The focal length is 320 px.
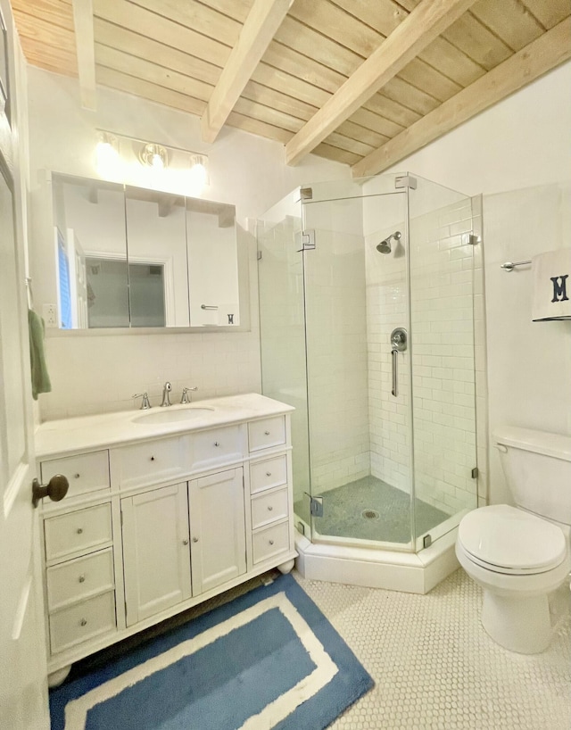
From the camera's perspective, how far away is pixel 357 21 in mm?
1359

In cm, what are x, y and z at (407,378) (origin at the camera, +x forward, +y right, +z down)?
(224, 86, 10)

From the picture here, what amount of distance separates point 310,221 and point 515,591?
2.03 metres

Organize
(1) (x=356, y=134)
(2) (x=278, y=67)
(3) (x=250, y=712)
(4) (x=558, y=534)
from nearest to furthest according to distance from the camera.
(3) (x=250, y=712), (4) (x=558, y=534), (2) (x=278, y=67), (1) (x=356, y=134)

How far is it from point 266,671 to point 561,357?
75.6 inches

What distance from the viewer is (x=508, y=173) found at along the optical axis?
1.71 metres

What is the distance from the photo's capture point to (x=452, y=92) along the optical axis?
71.7 inches

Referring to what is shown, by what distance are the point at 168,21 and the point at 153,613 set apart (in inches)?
98.3

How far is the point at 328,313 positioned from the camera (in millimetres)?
2260

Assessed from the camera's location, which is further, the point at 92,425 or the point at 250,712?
the point at 92,425

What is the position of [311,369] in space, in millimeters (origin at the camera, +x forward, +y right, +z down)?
(2104, 175, 33)

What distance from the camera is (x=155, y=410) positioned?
169 cm

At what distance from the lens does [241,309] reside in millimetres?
2088

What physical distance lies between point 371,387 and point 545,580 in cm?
149

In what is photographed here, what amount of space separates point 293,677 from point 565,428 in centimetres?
166

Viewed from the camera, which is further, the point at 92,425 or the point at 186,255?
the point at 186,255

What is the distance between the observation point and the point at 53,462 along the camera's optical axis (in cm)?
114

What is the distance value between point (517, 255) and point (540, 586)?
1.53 meters

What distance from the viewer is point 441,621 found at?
4.66ft

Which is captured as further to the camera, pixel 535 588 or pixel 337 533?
pixel 337 533

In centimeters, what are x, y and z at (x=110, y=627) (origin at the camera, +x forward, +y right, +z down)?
(126, -70, 104)

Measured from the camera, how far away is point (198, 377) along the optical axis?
194 cm

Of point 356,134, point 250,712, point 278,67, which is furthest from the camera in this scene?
point 356,134
